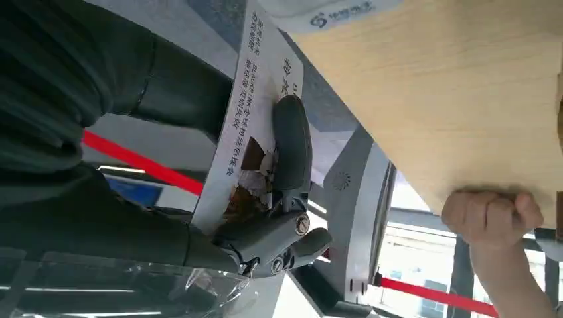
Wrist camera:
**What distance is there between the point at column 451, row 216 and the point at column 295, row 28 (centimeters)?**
34.4 centimeters.

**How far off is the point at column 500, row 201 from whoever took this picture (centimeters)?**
34.4 centimeters.

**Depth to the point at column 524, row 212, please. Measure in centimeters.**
33.2 centimeters.

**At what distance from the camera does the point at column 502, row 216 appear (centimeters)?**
33.8 centimeters.

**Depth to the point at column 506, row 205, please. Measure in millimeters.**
340 millimeters.

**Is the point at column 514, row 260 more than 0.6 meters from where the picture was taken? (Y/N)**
N.

